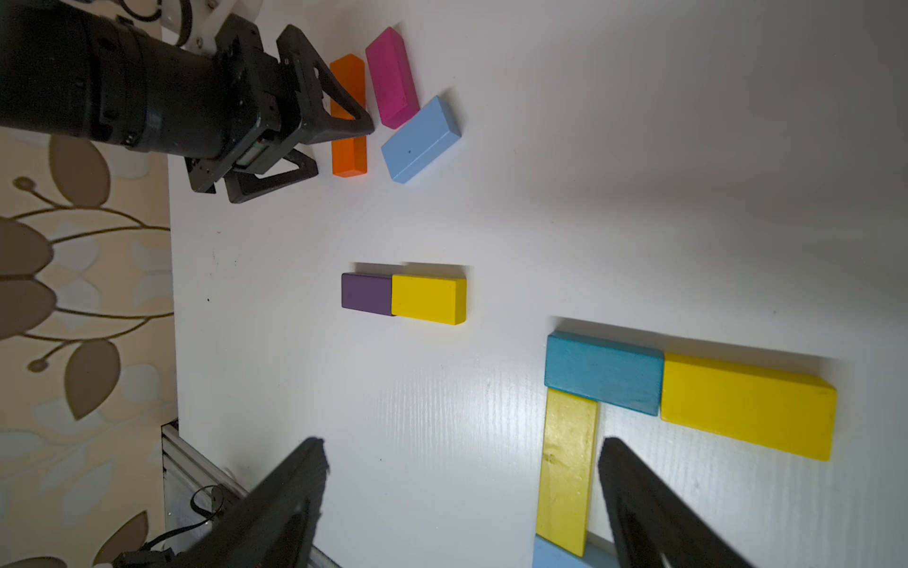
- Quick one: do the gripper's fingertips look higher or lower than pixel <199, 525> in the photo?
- In the photo, the gripper's fingertips appear higher than pixel <199, 525>.
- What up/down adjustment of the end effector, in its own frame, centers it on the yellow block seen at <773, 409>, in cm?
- Go 2 cm down.
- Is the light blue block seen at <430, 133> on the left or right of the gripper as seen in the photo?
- Left, no doubt.
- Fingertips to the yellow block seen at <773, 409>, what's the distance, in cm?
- Estimated at 14 cm.
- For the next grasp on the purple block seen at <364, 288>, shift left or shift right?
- I'm going with left.
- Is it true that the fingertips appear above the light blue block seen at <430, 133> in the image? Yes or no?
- No.
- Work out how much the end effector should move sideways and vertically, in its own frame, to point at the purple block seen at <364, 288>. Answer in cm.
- Shift 8 cm left and 4 cm down.
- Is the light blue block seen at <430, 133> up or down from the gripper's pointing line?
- Move up.
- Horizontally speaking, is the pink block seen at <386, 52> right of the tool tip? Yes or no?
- no
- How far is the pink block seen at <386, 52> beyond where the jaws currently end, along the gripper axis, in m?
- 0.22 m along the approach axis.
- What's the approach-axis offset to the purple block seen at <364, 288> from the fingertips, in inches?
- Still 7 in.
